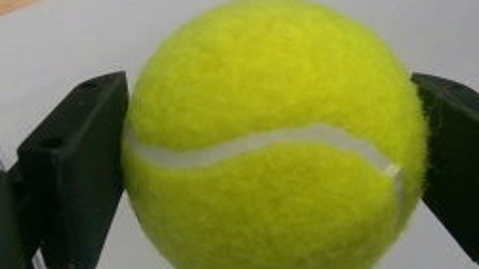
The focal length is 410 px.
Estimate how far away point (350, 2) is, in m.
0.296
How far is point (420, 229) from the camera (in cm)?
21.9
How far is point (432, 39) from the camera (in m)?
0.286
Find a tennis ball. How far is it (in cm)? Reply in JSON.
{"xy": [275, 134], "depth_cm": 7.9}
